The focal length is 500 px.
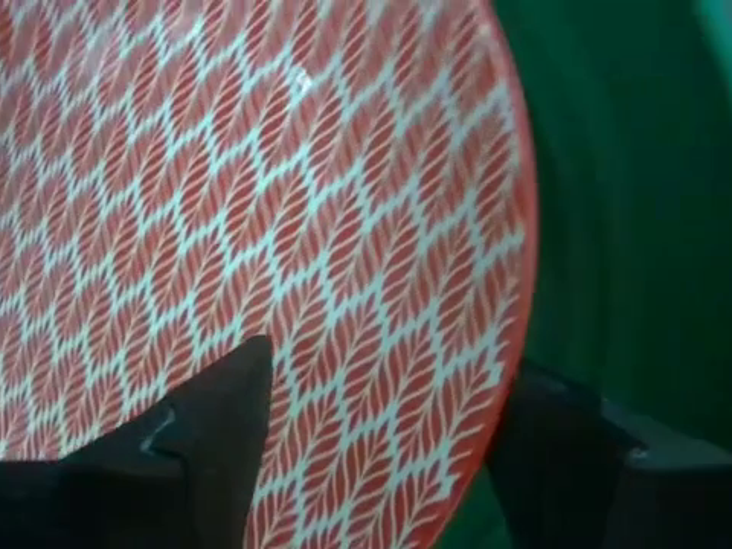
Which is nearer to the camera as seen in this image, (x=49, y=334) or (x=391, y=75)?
(x=391, y=75)

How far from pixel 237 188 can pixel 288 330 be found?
35 mm

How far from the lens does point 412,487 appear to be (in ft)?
0.297

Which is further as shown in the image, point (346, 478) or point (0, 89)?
point (0, 89)

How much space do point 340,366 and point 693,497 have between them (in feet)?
0.204

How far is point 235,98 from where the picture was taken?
11.3 cm

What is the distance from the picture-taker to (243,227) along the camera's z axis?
0.112 meters

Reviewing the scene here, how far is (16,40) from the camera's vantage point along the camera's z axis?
13.1 centimetres

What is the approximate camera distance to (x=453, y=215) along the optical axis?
8.9 centimetres

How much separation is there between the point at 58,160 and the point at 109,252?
0.104 feet

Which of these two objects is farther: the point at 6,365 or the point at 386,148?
the point at 6,365

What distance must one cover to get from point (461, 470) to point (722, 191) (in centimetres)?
7.6

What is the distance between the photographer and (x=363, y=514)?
9.5 centimetres

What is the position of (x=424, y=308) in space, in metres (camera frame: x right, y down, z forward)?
(0.011, 0.006, 0.092)

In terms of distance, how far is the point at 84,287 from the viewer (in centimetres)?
12.5

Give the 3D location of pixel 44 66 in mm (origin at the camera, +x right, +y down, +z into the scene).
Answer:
(-89, -57, 130)

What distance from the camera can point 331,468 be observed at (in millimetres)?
99

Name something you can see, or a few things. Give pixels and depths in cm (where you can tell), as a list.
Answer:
- green plate (629, 200)
- red plate (203, 215): 11.6 cm
